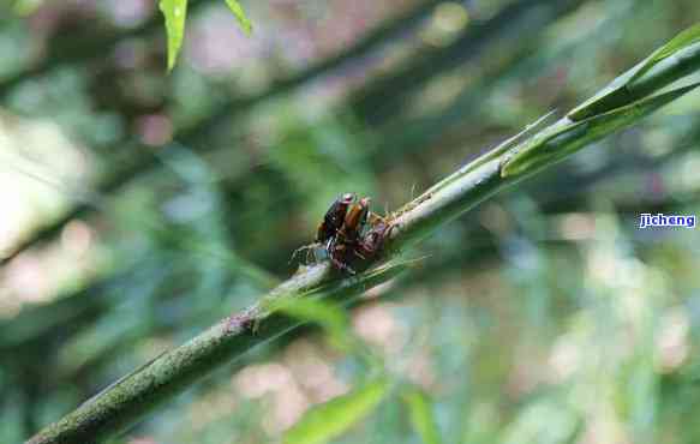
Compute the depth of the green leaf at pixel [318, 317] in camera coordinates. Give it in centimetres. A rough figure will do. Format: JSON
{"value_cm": 21}
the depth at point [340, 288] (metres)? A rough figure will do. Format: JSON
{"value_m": 0.22}
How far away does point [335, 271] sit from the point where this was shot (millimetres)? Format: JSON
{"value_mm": 230}
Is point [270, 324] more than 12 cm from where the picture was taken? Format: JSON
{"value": true}
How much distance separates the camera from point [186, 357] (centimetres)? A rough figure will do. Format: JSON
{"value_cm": 22}
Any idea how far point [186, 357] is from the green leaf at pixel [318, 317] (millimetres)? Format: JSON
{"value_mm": 25}
